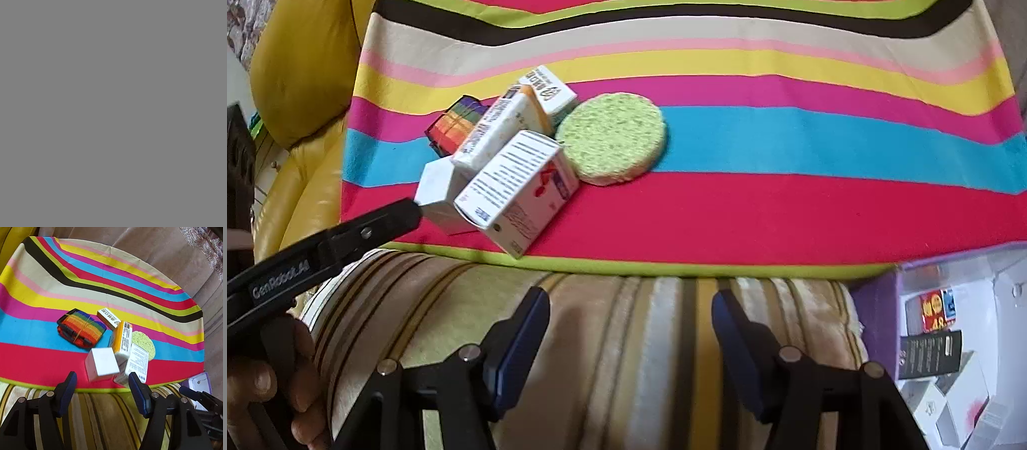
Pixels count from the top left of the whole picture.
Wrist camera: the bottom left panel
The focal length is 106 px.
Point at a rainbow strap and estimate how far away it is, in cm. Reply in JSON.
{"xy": [80, 328], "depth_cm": 17.3}
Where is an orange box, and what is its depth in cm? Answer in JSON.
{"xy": [122, 337], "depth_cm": 16.7}
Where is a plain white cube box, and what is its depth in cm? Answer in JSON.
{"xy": [102, 364], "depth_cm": 13.7}
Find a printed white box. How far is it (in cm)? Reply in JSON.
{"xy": [136, 362], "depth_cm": 16.3}
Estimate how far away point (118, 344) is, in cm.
16.0
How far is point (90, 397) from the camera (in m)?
0.138
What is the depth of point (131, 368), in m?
0.154
